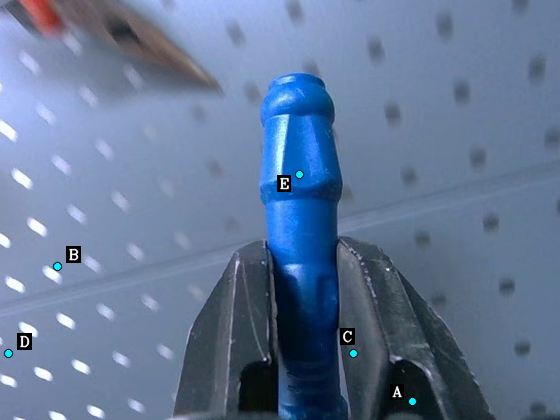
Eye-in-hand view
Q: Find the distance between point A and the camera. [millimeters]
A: 62
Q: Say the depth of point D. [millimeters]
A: 180
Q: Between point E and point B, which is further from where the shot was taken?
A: point B
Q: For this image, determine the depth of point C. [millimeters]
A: 76
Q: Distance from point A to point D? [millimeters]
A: 191
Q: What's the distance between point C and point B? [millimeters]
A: 150
